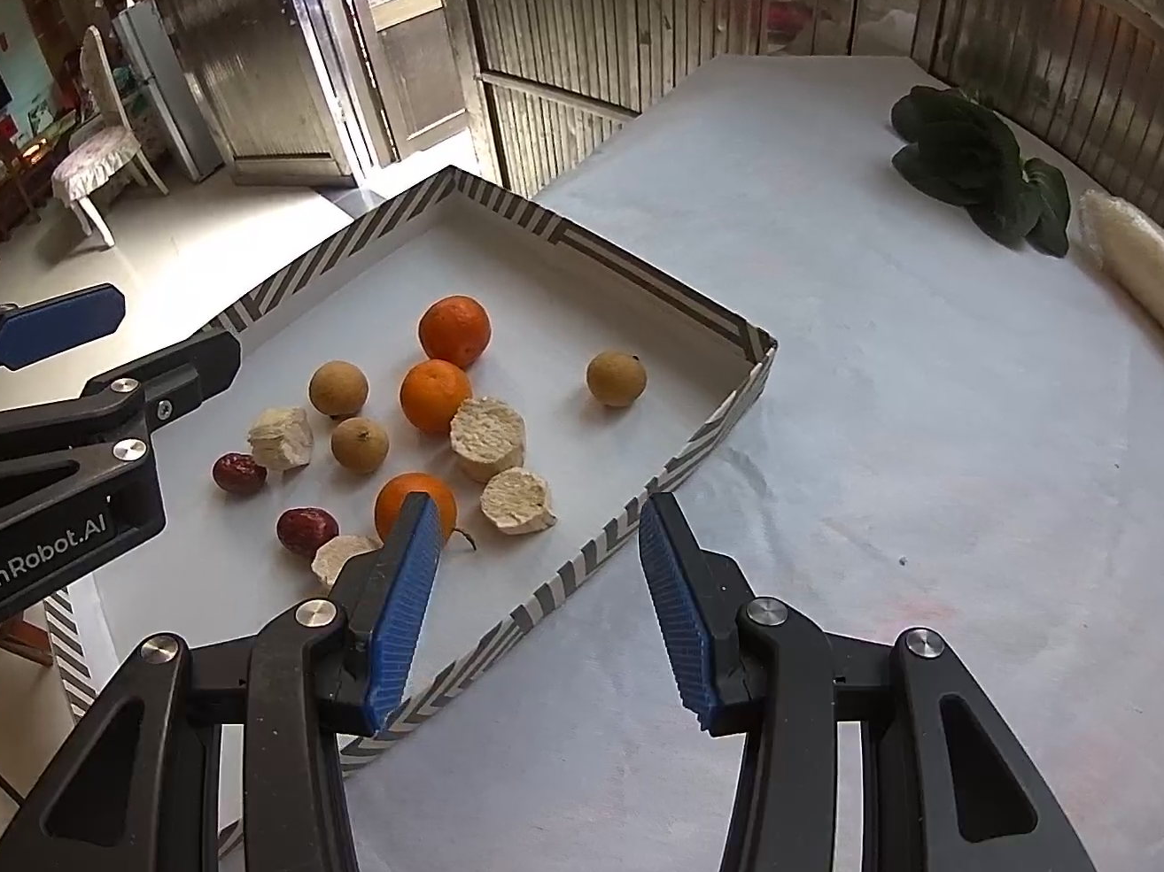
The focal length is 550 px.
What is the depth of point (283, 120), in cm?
177.8
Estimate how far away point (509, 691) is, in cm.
17.0
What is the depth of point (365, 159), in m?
1.87
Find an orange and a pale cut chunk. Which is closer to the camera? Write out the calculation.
Orange: at (454, 330), depth ≈ 24.2 cm
Pale cut chunk: at (514, 498), depth ≈ 20.0 cm
Depths: 20.0 < 24.2
Closer: pale cut chunk
